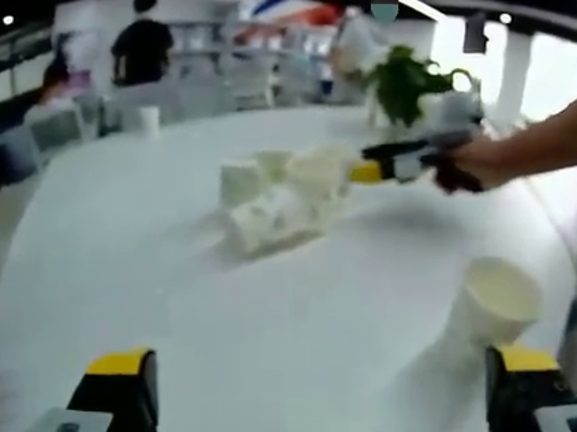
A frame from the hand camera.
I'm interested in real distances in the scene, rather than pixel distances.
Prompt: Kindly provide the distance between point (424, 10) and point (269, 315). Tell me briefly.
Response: About 236.9 inches apart.

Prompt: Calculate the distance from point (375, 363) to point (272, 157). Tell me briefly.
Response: Looks like 11.4 inches.

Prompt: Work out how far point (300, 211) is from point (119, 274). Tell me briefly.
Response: Roughly 8.9 inches in a straight line.

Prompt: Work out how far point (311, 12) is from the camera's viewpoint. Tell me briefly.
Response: Estimated at 188.3 inches.

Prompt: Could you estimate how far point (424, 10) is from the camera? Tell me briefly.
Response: 157.7 inches, roughly.

